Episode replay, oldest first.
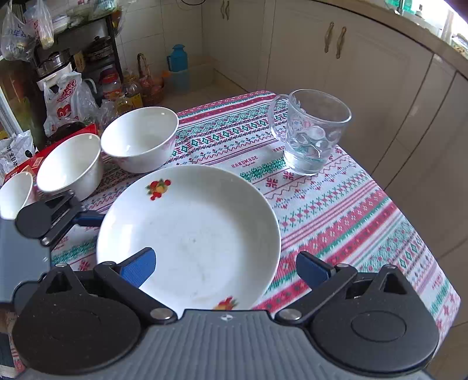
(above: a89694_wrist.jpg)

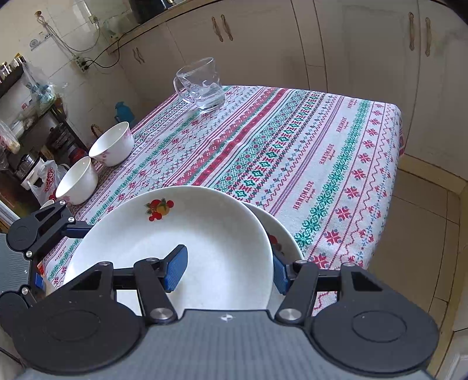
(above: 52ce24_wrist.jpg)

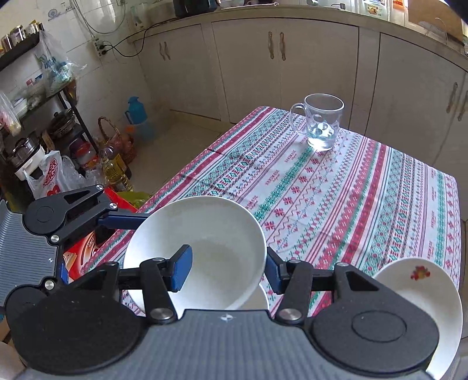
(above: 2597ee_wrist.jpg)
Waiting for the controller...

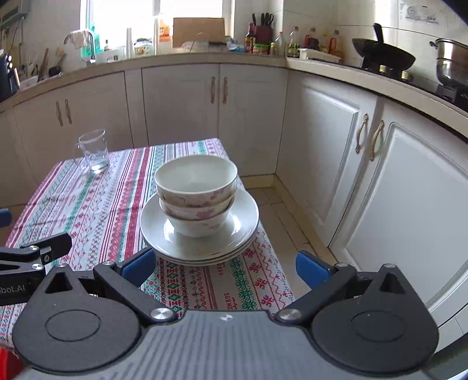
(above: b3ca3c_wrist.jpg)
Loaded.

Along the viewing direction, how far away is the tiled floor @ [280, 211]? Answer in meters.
~1.261 m
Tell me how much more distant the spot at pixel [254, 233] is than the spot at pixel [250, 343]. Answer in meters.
~0.255 m
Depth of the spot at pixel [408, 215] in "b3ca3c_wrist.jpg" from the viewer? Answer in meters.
~0.467 m
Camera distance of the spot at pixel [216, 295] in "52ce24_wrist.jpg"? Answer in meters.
~0.139 m
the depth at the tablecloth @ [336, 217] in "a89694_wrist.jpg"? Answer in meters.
~0.249 m
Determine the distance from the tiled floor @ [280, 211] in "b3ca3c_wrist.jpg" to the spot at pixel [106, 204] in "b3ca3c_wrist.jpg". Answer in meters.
~1.025 m
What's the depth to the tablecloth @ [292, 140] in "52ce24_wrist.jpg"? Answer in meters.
~0.285 m
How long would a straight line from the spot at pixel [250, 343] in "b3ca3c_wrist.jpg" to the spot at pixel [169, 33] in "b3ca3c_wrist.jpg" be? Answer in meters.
~1.616 m
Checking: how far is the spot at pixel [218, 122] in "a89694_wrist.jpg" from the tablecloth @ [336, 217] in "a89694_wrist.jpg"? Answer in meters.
~0.237 m
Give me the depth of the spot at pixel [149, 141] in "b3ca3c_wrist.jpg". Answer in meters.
~1.083 m
